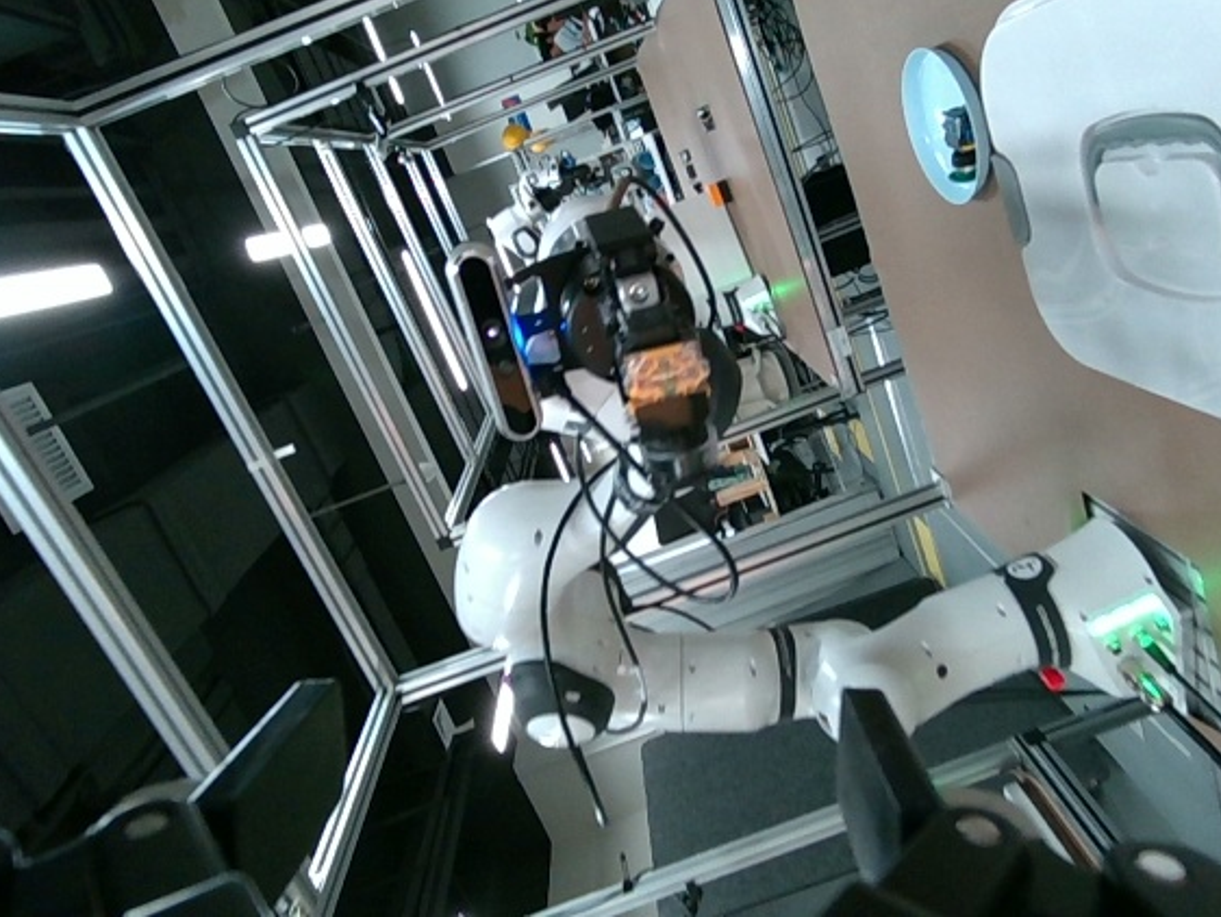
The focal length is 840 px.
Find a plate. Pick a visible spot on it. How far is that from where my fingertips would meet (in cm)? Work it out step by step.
Where the fingertips would meet: at (597, 705), depth ≈ 16.4 cm
Plate: at (943, 114), depth ≈ 95.6 cm
Forward = object depth - fingertip depth = 95.6 - 16.4 = 79.2 cm
Right of the fingertips ≈ 34.4 cm
Down from the fingertips ≈ -38.5 cm
Total distance = √(forward² + right² + down²) = √(79.2² + 34.4² + (-38.5)²) = 94.5 cm
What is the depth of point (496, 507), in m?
0.796
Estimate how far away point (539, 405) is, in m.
0.506
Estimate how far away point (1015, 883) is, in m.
0.097
